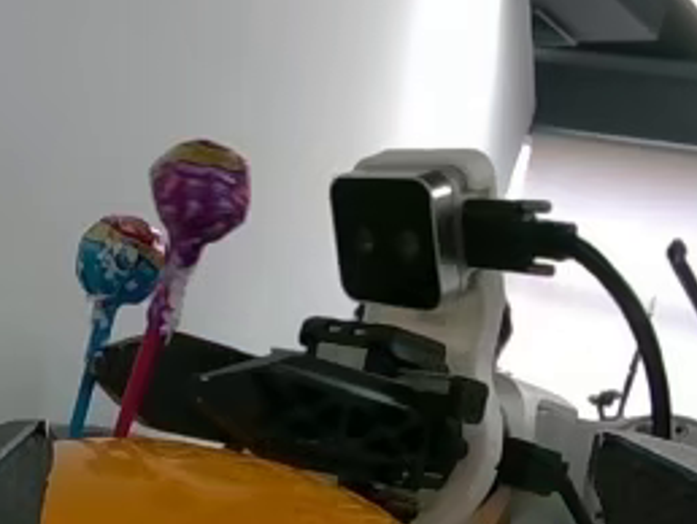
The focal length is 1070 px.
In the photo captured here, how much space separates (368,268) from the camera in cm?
33.0

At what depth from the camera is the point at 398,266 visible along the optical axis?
32.3 cm

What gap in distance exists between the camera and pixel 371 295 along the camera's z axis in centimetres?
33.3

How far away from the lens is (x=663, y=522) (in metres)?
0.09

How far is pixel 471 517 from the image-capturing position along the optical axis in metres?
0.32
